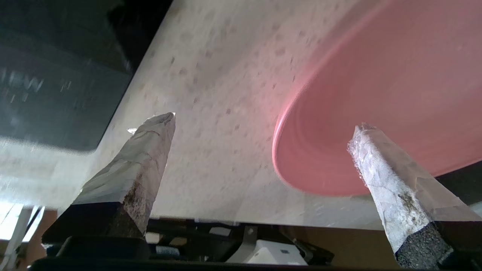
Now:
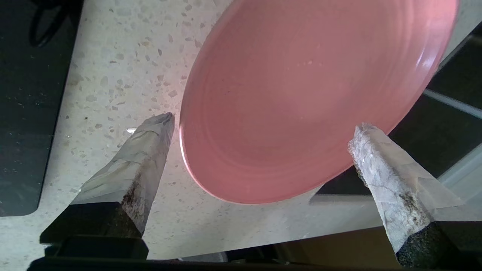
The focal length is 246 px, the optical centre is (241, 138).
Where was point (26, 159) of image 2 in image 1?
[97, 94]
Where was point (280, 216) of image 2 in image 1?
[317, 204]
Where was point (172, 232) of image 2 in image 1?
[213, 197]
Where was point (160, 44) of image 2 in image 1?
out of view
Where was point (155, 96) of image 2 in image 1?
[258, 50]
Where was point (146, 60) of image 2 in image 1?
[269, 0]
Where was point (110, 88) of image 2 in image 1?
[213, 27]
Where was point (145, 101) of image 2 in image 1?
[245, 53]
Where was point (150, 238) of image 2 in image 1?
[189, 197]
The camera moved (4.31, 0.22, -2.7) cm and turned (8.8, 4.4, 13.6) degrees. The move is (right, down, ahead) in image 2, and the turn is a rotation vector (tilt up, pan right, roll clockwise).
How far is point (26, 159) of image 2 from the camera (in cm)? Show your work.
In image 1: (97, 94)
Lens distortion: small
Without the rotation = (97, 94) rotated by (-8.8, -4.4, -13.6) degrees = (69, 169)
Disparity in x = 69 − 26 = 43 px
Pixels from centre = 69 − 241 = -172 px
Depth = (focal length × move right − pixels from centre × move ahead) ÷ disparity = (246 × 4.31 − (-172) × (-2.7)) ÷ 43 = (1060.26 − 464.4) ÷ 43 = 595.86 ÷ 43 = 13.9 cm
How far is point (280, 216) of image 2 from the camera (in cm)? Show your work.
In image 1: (317, 204)
Lens distortion: small
Without the rotation = (317, 204) rotated by (-8.8, -4.4, -13.6) degrees = (318, 226)
Disparity in x = 318 − 280 = 38 px
Pixels from centre = 318 − 241 = 77 px
Depth = (focal length × move right − pixels from centre × move ahead) ÷ disparity = (246 × 4.31 − 77 × (-2.7)) ÷ 38 = (1060.26 − (-207.9)) ÷ 38 = 1268.16 ÷ 38 = 33.4 cm
